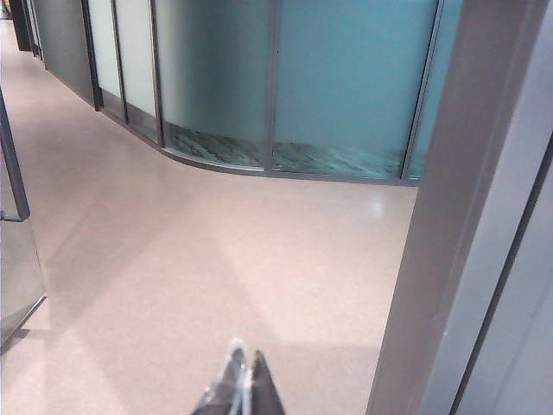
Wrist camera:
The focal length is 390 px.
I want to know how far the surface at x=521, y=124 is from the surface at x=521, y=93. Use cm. 1.6 centimetres.
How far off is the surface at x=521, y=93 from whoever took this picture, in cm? 19.3 centimetres.
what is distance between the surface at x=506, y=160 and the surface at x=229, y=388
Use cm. 18.9 centimetres.
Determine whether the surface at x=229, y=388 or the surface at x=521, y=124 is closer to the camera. The surface at x=229, y=388.
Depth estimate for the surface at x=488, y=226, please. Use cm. 22.6 centimetres.
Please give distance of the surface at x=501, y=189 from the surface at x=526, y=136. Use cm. 3.0 centimetres.
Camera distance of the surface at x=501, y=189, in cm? 21.6 centimetres.
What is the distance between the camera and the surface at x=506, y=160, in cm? 20.8 centimetres.
